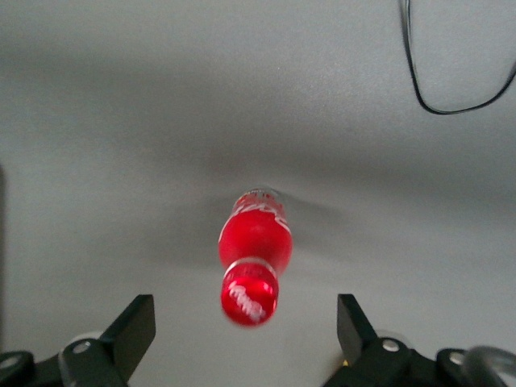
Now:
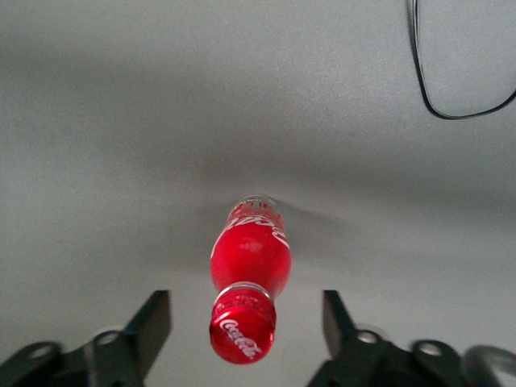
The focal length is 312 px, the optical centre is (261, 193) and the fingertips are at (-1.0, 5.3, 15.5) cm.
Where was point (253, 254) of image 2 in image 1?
[257, 235]
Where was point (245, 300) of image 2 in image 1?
[251, 272]
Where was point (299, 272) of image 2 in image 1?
[301, 259]
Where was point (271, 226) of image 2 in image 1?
[273, 212]
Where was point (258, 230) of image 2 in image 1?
[262, 215]
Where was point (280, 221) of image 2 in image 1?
[281, 209]
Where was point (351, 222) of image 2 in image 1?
[350, 212]
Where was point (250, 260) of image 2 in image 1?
[255, 240]
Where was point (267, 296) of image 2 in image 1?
[271, 270]
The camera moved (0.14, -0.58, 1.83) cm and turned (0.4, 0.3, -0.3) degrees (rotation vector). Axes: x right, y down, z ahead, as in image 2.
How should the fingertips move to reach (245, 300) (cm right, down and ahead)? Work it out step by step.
Same point in image 1: (251, 272)
Lens distortion: small
Corrected for the turn = (251, 272) rotated by (-0.4, -0.3, 0.3) degrees = (249, 274)
Disparity in y = 274 - 300 = -26 px
Pixels from centre = 274 - 193 = 81 px
Depth = (focal length * move down - pixels from centre * move ahead) / disparity = (312 * (-0.58) - 81 * 1.83) / (-26) = (-180.96 - 148.23) / (-26) = -329.19 / (-26) = 12.7 cm
Right of the camera = (x - centre x) * depth / focal length = (245 - 261) * 12.7 / 312 = -0.7 cm
Down from the camera = (y - centre y) * depth / focal length = (300 - 193) * 12.7 / 312 = 4.4 cm
From the fingertips = (right, down, depth) - fingertips = (-0.7, 4.4, 12.7) - (-1.0, 5.3, 15.5) = (0.3, -0.9, -2.8) cm
Would the fingertips close on that exact spot? maybe
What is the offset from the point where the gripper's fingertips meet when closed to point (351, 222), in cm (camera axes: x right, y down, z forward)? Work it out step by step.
Same point in image 1: (350, 212)
Lens distortion: small
Corrected for the turn = (350, 212) rotated by (-0.4, -0.3, 0.3) degrees = (348, 215)
Disparity in y = 215 - 222 = -7 px, too small to triangulate
Estimated depth ~ 30.1 cm
Right of the camera = (x - centre x) * depth / focal length = (351 - 261) * 30.1 / 312 = 8.7 cm
Down from the camera = (y - centre y) * depth / focal length = (222 - 193) * 30.1 / 312 = 2.8 cm
From the fingertips = (right, down, depth) - fingertips = (8.7, 2.8, 30.1) - (-1.0, 5.3, 15.5) = (9.7, -2.5, 14.6) cm
Would the fingertips close on that exact spot? no
